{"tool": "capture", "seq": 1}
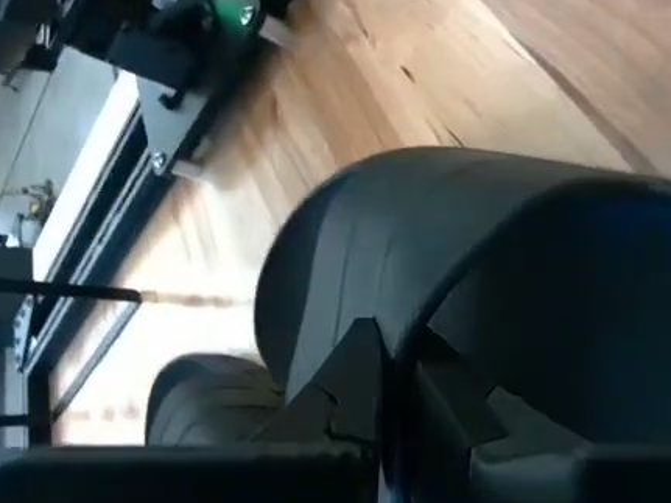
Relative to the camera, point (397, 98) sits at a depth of 21 centimetres.
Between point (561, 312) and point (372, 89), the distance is 13 centimetres.
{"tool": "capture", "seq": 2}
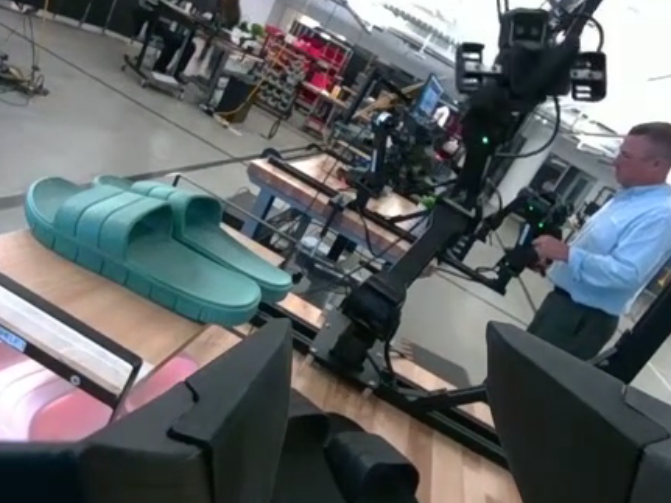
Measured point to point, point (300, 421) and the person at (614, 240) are 153 centimetres apart.
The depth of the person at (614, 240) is 171 centimetres.
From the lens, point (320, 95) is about 491 centimetres away.
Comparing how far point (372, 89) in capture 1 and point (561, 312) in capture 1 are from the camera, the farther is point (372, 89) in capture 1.
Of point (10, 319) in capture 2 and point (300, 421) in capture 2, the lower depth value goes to point (10, 319) in capture 2.
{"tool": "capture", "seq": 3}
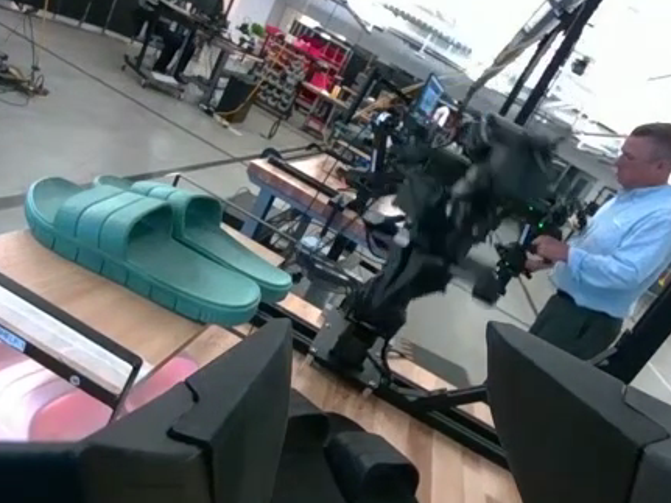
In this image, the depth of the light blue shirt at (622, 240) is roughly 178 centimetres.
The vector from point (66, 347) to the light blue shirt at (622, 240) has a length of 188 centimetres.
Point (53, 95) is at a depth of 405 centimetres.
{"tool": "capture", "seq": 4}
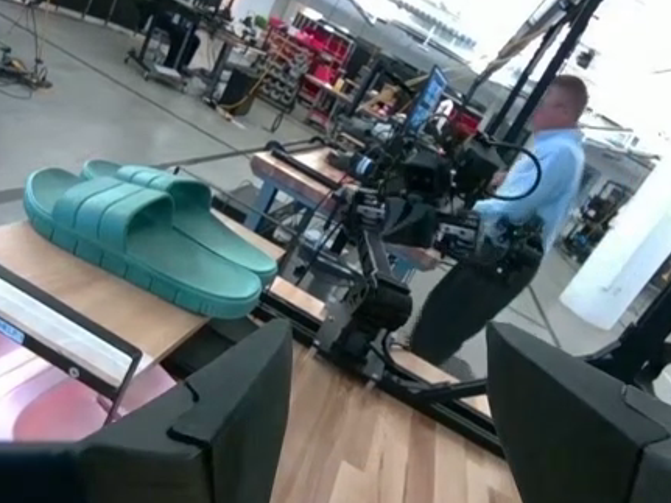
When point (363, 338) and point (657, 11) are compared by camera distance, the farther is point (657, 11).
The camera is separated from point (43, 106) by 361 centimetres.
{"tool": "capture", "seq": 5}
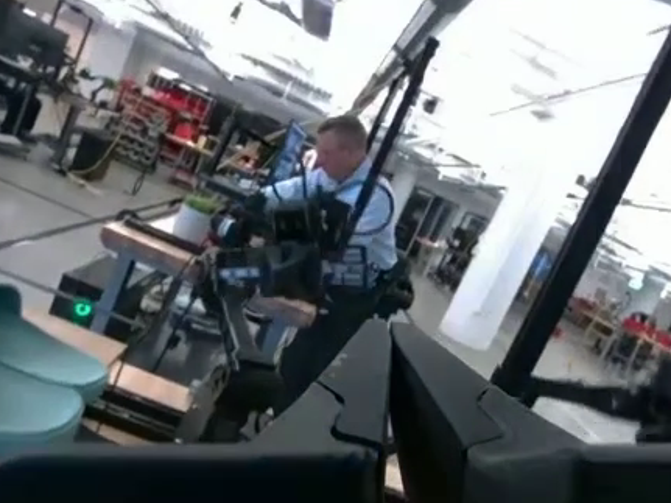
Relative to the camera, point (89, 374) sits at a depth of 50 centimetres.
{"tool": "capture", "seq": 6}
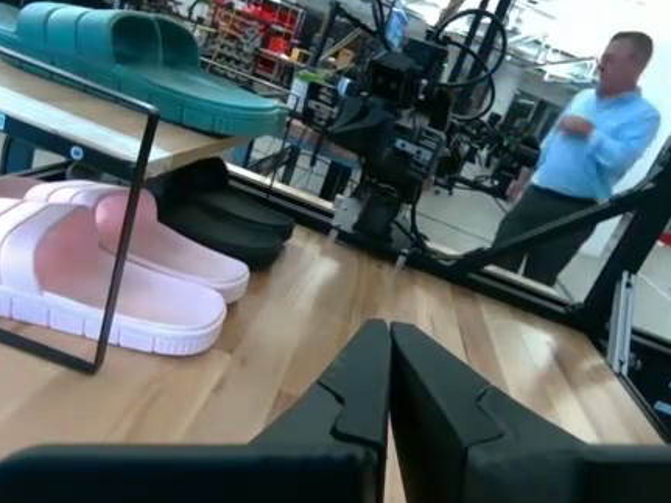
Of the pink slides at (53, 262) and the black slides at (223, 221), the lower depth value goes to the pink slides.
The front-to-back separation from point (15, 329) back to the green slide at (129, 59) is 8 centimetres.
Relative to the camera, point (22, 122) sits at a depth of 29 centimetres.
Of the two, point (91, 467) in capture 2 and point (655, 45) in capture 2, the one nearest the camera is point (91, 467) in capture 2.
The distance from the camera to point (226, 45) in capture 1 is 28 centimetres.
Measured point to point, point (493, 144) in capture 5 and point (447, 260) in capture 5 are 117 centimetres apart.
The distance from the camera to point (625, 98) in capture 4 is 453 centimetres.
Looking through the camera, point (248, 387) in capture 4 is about 7 centimetres away.
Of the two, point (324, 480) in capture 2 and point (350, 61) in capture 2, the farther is point (350, 61) in capture 2.
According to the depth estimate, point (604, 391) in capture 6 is 59 centimetres from the camera.
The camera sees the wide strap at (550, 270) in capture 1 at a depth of 14 centimetres.
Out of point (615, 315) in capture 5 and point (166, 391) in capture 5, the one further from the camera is point (615, 315) in capture 5.
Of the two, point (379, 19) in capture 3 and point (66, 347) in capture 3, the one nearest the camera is point (66, 347) in capture 3.
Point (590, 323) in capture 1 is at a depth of 13 centimetres.
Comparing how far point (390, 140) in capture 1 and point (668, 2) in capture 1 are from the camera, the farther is point (390, 140) in capture 1.
